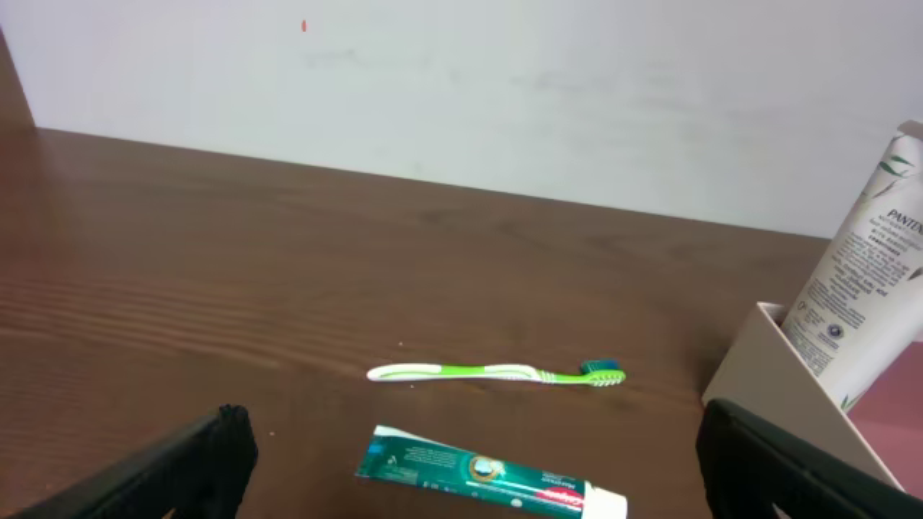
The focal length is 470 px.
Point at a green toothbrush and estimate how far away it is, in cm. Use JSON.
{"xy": [600, 372], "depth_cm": 35.0}
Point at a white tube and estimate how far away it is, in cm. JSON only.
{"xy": [854, 322], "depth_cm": 24.1}
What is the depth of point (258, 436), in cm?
27.1
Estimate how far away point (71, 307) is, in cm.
33.6
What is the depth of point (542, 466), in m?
0.280
